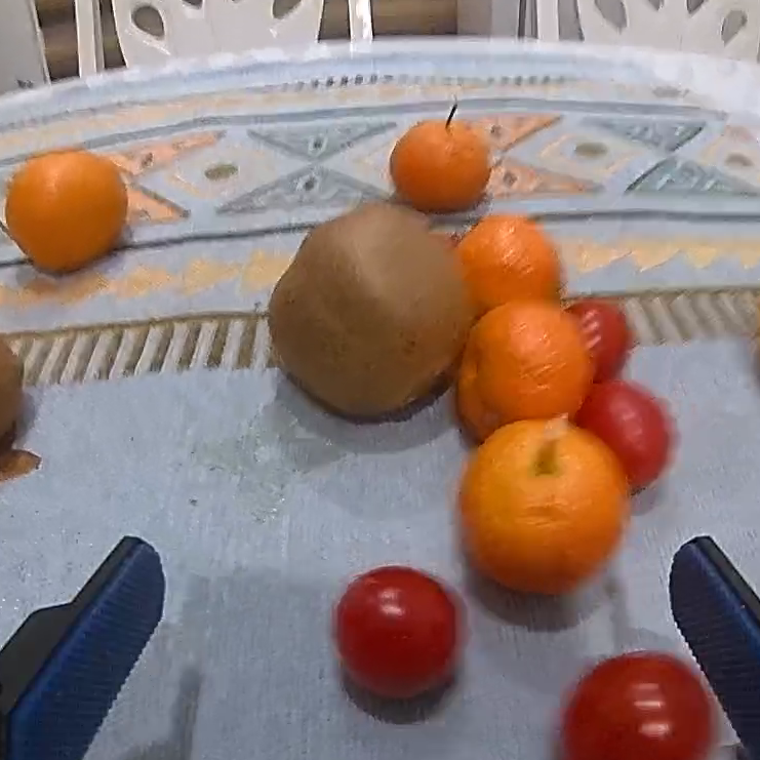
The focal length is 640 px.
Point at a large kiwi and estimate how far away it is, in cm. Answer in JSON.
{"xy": [369, 308], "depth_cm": 16.8}
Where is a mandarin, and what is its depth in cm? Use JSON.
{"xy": [546, 493], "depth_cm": 13.2}
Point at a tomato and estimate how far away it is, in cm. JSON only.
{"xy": [637, 724], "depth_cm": 9.8}
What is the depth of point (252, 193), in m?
0.300
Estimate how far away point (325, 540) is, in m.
0.162
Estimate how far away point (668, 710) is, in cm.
9.8
